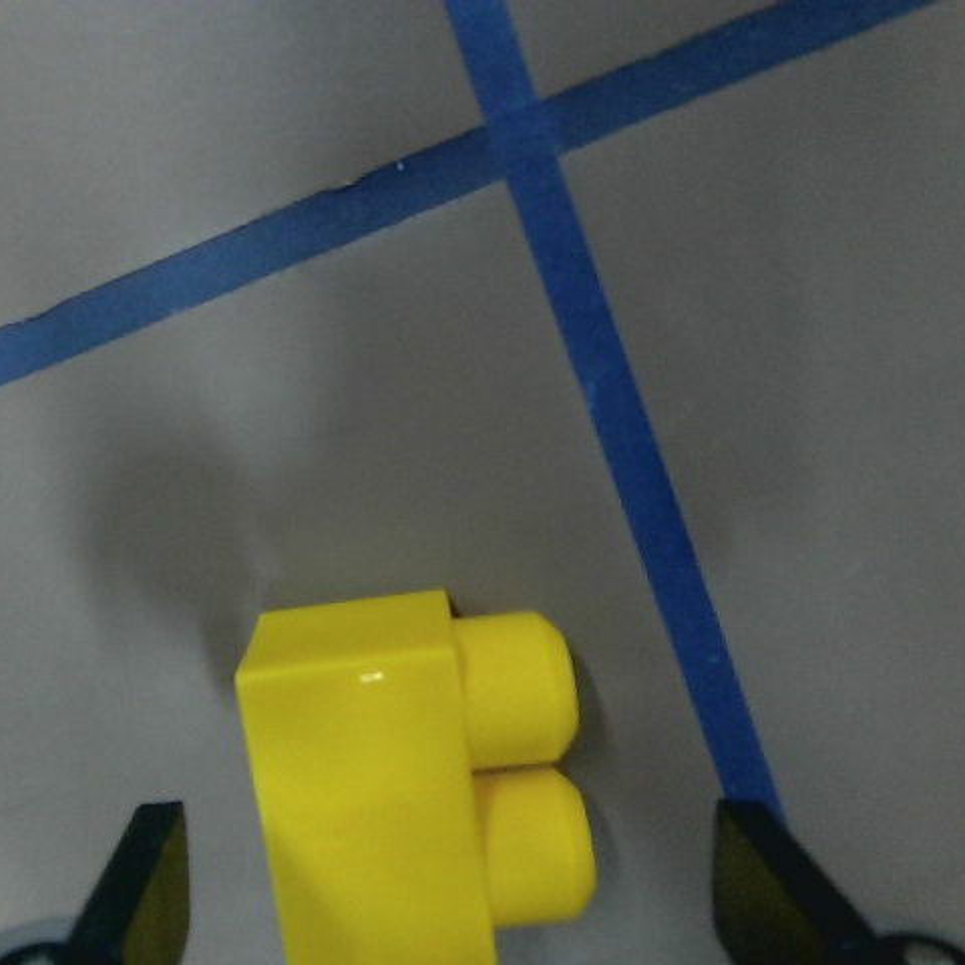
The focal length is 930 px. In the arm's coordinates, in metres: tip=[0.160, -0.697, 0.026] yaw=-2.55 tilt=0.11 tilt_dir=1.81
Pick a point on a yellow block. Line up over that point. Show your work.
Yellow block: at (378, 807)
Spot straight below the gripper: (455, 819)
Offset right in the picture ≈ -0.012 m
Offset up in the picture ≈ 0.005 m
Picture right, in the arm's axes = (cos(yaw), sin(yaw)) = (cos(-2.55), sin(-2.55)) = (-0.830, -0.558)
Picture up, in the arm's axes = (-sin(yaw), cos(yaw)) = (0.558, -0.830)
Move = offset right × picture right + offset up × picture up = -0.012 × (-0.830, -0.558) + 0.005 × (0.558, -0.830) = (0.013, 0.003) m
Target = tip + move = (0.160, -0.697) + (0.013, 0.003) = (0.173, -0.694) m
Length of the move = √(0.013² + 0.003²) = 0.013 m
Lined up already (within 0.02 m)? 0.013 < 0.02, so yes
